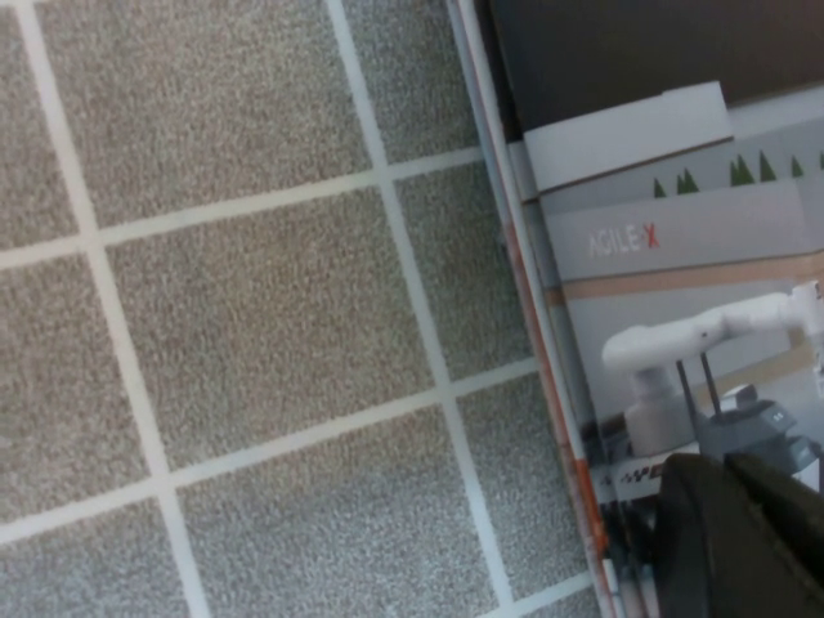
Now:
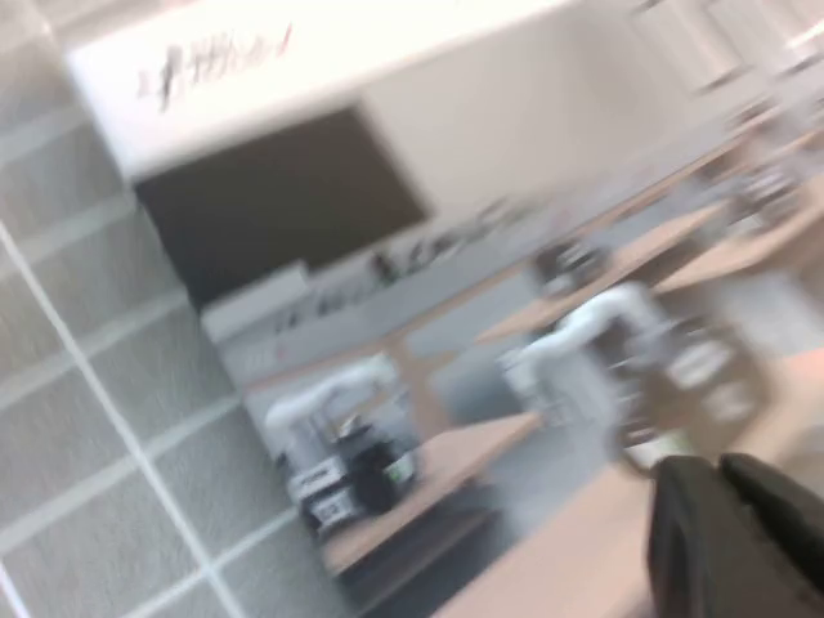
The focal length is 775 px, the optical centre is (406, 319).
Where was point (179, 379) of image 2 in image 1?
[204, 105]
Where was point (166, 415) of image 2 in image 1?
[161, 165]
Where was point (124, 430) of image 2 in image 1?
[67, 166]
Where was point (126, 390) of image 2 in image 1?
[93, 88]
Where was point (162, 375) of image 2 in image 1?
[173, 85]
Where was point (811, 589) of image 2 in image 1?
on the gripper
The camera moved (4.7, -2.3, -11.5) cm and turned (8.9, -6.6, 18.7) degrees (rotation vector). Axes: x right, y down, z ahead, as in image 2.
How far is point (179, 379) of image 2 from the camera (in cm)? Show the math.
Same point in image 1: (204, 105)
Lens distortion: small
Without the rotation = (204, 105) rotated by (-8.9, 6.6, -18.7) degrees = (264, 290)
Disparity in y = 290 - 379 = -89 px
Pixels from centre = 290 - 319 = -29 px
Depth = (focal length * move down - pixels from centre * move ahead) / disparity = (775 * (-2.3) - (-29) * (-11.5)) / (-89) = (-1782.5 - 333.5) / (-89) = -2116 / (-89) = 23.8 cm
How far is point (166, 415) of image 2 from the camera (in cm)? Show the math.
Same point in image 1: (161, 165)
Lens distortion: small
Without the rotation = (161, 165) rotated by (-8.9, 6.6, -18.7) degrees = (241, 357)
Disparity in x = 241 - 166 = 75 px
Pixels from centre = 241 - 406 = -165 px
Depth = (focal length * move right - pixels from centre * move ahead) / disparity = (775 * 4.7 - (-165) * (-11.5)) / 75 = (3642.5 - 1897.5) / 75 = 1745 / 75 = 23.3 cm
